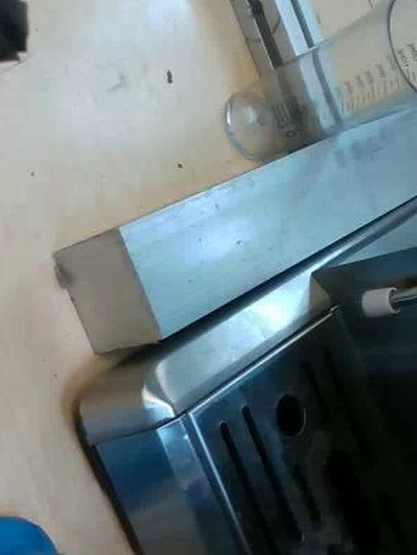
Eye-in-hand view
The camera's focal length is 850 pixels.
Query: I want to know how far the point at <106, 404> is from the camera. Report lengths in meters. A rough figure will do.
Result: 0.36
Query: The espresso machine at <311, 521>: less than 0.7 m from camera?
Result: yes
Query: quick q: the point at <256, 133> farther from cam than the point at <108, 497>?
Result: yes
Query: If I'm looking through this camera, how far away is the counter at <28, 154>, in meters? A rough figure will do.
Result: 0.39
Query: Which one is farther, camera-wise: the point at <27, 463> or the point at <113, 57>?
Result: point at <113, 57>
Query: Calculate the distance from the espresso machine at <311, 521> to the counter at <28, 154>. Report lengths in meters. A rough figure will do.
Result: 0.21
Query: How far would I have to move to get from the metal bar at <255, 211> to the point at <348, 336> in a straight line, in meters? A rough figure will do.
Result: 0.08
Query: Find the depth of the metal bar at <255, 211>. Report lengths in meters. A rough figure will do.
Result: 0.41
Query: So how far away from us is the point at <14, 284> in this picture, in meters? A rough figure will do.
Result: 0.37
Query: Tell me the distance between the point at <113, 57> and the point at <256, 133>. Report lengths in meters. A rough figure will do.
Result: 0.09
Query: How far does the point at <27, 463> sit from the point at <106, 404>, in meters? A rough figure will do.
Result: 0.04
